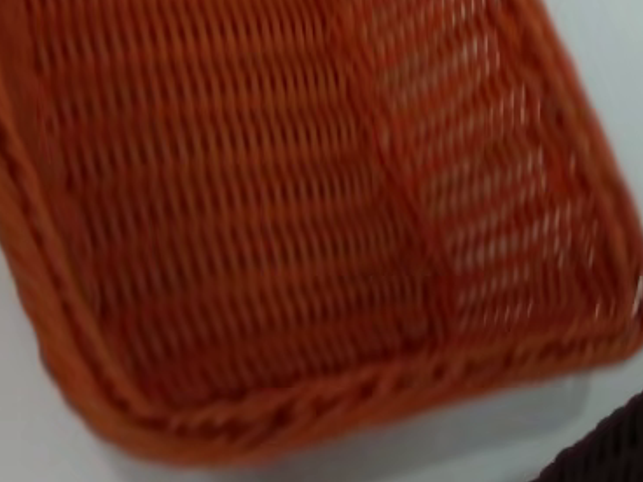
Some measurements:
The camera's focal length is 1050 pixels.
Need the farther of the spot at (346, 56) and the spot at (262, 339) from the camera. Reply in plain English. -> For the spot at (346, 56) versus the spot at (262, 339), the deeper object is the spot at (346, 56).
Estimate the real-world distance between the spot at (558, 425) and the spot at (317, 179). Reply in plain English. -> The Euclidean distance from the spot at (558, 425) to the spot at (317, 179) measures 139 millimeters.
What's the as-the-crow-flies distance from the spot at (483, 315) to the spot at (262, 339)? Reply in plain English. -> The real-world distance between the spot at (483, 315) and the spot at (262, 339) is approximately 89 millimeters.
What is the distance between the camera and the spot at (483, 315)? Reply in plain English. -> The spot at (483, 315) sits 408 millimeters from the camera.
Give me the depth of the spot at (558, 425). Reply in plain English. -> The spot at (558, 425) is at a depth of 422 millimeters.
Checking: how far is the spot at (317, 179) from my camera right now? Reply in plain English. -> From the viewpoint of this photo, the spot at (317, 179) is 419 millimeters away.
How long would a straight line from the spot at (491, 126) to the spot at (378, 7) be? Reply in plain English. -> The vector from the spot at (491, 126) to the spot at (378, 7) has a length of 75 millimeters.
